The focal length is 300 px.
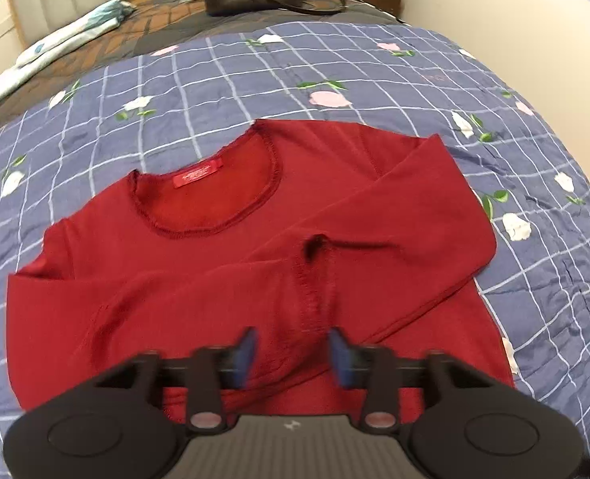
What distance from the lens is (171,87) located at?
39.7 cm

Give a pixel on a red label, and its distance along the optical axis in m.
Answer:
[197,175], 0.293 m

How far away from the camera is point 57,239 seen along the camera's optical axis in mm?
244

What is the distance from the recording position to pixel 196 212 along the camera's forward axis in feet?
0.883

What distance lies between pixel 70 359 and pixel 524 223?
1.615ft

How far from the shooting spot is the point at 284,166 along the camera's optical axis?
29.9cm

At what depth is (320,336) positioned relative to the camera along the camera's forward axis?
0.659 feet

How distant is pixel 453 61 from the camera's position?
503 mm

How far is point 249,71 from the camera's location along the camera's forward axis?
0.415 m

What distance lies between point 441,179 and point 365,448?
0.302 metres

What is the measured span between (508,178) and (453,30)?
148.9 cm

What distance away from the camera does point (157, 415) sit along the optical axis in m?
0.055

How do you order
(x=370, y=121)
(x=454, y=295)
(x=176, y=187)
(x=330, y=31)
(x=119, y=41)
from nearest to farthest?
(x=454, y=295)
(x=176, y=187)
(x=370, y=121)
(x=330, y=31)
(x=119, y=41)

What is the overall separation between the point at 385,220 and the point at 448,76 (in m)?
0.416

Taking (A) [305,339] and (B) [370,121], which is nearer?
(A) [305,339]

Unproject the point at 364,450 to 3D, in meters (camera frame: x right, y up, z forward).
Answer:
(0.014, -0.042, 0.048)

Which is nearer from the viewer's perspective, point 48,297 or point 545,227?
point 48,297

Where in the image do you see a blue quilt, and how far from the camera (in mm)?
[331,65], 431 mm

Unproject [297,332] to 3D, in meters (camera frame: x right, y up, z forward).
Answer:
(0.002, -0.063, 0.199)
